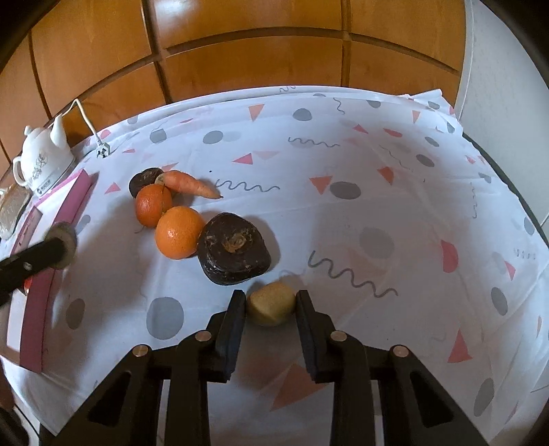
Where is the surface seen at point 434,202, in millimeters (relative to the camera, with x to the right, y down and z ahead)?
(178, -40, 176)

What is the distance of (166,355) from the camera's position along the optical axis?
69 mm

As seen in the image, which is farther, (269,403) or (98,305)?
(98,305)

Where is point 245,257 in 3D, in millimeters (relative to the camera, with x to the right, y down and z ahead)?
(-15, 11, 131)

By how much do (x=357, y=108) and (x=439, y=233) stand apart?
0.25 meters

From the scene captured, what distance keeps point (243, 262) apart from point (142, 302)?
0.09 m

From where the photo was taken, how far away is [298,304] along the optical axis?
109 mm

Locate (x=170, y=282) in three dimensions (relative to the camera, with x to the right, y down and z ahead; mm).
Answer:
(-74, 32, 142)

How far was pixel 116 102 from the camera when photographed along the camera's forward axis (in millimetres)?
313

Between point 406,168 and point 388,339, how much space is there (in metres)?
0.21

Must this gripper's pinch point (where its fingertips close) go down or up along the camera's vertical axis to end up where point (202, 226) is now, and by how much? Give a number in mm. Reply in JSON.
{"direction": "up", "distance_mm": 46}

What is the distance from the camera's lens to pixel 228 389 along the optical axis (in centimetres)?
9.6

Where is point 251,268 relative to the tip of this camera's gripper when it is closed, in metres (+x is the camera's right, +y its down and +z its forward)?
(-0.012, -0.019, 0.000)

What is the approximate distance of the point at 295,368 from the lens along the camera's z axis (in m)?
0.10

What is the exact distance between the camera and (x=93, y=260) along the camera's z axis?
15.6 cm

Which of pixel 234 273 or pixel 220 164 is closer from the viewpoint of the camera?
pixel 234 273

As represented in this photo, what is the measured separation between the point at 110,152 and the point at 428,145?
0.61 m

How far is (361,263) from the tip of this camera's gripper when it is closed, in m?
0.07

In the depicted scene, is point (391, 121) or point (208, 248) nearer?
point (208, 248)

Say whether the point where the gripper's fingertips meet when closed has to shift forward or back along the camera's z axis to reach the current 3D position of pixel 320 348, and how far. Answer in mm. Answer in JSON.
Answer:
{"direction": "back", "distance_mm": 56}

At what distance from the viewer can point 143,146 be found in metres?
0.28

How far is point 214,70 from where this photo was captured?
316mm

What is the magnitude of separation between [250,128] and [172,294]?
25.3 cm

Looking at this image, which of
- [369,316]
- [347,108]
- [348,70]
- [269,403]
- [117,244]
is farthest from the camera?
[348,70]

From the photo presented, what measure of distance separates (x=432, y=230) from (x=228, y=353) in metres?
0.20

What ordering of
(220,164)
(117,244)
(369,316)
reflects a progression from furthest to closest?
(220,164) → (117,244) → (369,316)

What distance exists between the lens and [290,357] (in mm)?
107
